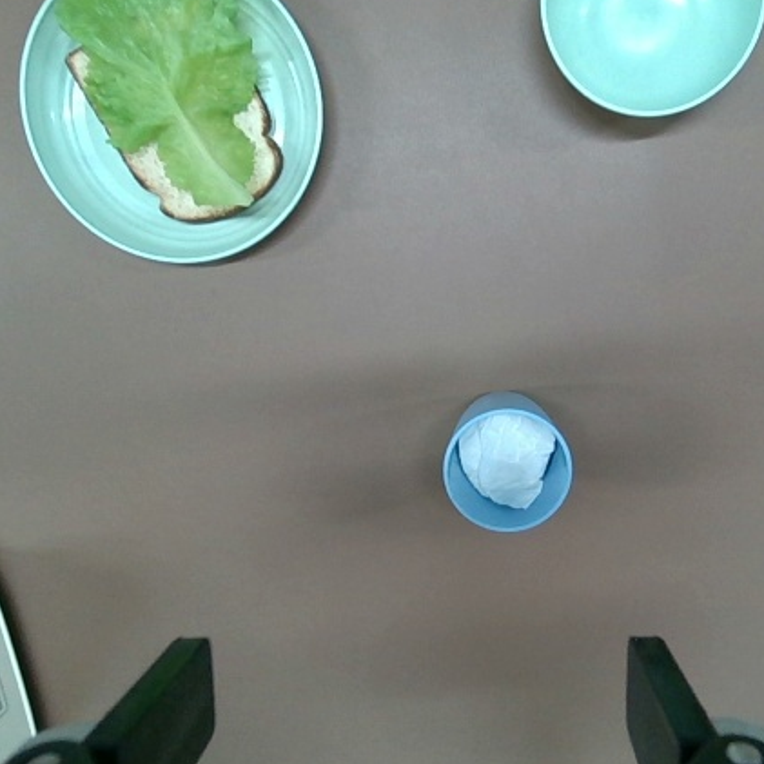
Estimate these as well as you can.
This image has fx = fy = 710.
(1) Looking at a transparency of this image from the side where it reads correctly, is the pale green bowl seen at x=652, y=26 to the left or right?
A: right B: left
Solution: A
(2) With columns numbered from the right edge, is the column shift that would bring the pale green bowl seen at x=652, y=26 to the centre negative or positive?
A: positive B: negative
Solution: A
